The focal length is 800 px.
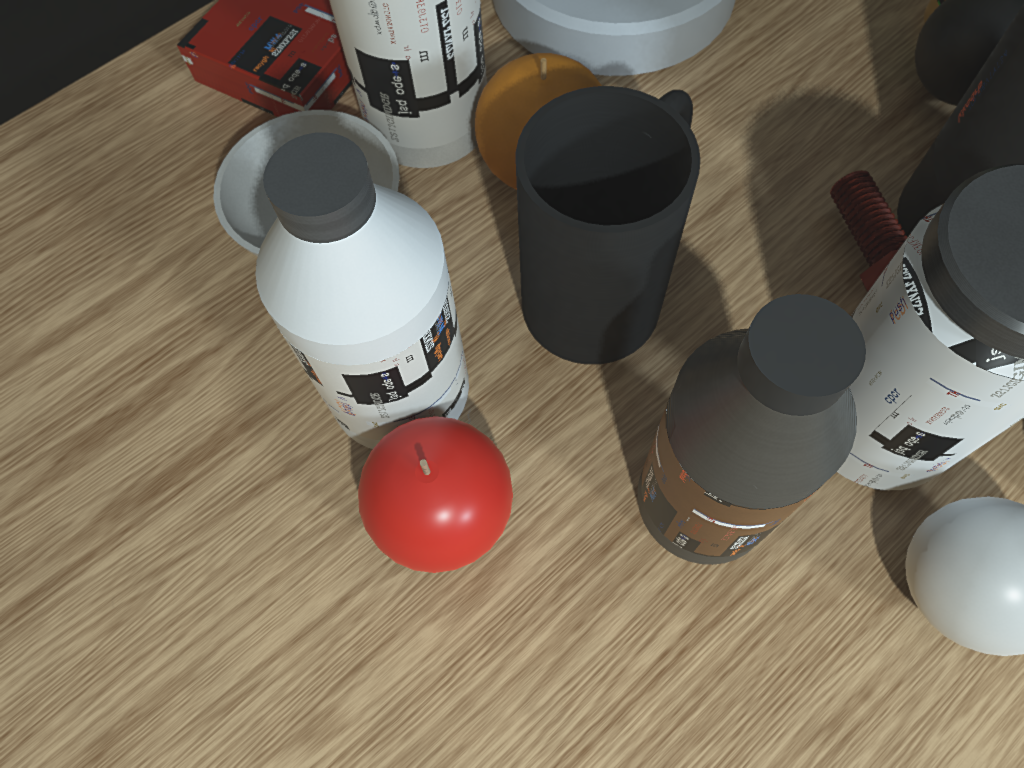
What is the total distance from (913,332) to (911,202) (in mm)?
161

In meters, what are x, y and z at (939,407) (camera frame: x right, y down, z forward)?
(0.140, 0.008, 0.262)

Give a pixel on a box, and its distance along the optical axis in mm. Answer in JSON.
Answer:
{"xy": [270, 54], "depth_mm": 416}

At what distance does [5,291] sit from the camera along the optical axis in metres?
0.393

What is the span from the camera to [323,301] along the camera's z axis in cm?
25.0

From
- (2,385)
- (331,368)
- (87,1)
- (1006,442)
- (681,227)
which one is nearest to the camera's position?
(331,368)

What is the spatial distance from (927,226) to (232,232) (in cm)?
28.4

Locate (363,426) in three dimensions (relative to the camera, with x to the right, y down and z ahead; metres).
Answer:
(-0.060, 0.017, 0.327)

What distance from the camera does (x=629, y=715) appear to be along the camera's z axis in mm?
306

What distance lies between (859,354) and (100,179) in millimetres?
385

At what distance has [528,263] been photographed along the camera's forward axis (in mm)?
321

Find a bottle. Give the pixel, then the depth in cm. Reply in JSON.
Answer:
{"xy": [752, 429], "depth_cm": 22.5}

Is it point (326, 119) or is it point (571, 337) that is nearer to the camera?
point (571, 337)

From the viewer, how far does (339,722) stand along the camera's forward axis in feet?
1.011

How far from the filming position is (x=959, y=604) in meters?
0.278

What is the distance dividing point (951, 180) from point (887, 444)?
5.09 inches

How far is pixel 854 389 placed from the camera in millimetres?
293

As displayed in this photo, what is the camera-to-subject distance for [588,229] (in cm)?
27.3

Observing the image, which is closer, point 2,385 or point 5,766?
point 5,766
